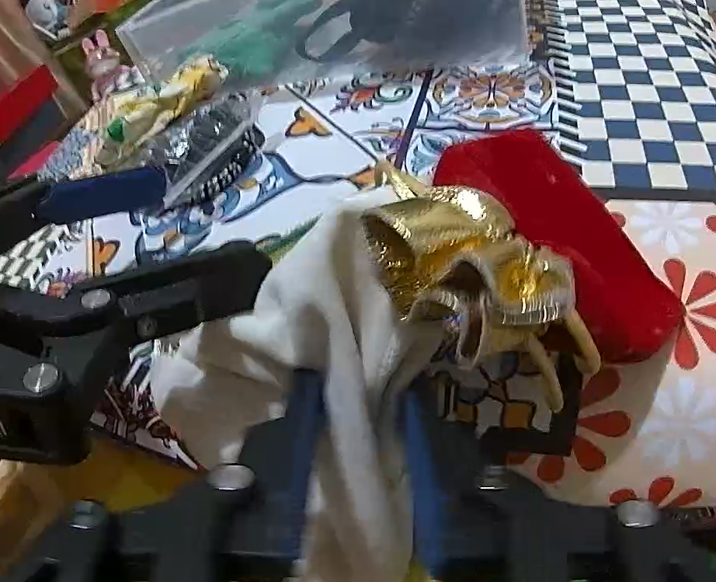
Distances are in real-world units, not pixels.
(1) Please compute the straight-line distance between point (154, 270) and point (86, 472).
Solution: About 0.122 m.
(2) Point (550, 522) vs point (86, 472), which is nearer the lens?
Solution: Point (550, 522) is nearer.
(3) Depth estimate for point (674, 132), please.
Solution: Depth: 0.164 m.
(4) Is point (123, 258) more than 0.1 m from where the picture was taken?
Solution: Yes.
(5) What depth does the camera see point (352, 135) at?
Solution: Point (352, 135) sits about 0.220 m away.
